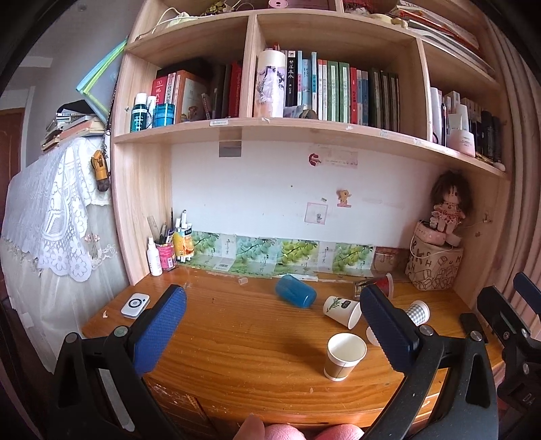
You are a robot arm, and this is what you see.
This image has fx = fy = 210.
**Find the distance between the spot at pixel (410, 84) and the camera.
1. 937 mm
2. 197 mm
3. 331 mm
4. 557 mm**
3.

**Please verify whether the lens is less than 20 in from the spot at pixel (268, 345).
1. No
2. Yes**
2.

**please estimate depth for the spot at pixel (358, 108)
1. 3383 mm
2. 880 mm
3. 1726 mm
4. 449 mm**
4.

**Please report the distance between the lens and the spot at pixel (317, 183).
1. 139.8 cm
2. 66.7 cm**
2.

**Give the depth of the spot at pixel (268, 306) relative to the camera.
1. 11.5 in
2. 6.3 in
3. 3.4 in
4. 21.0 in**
4.

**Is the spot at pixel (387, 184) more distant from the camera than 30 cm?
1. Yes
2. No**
1.

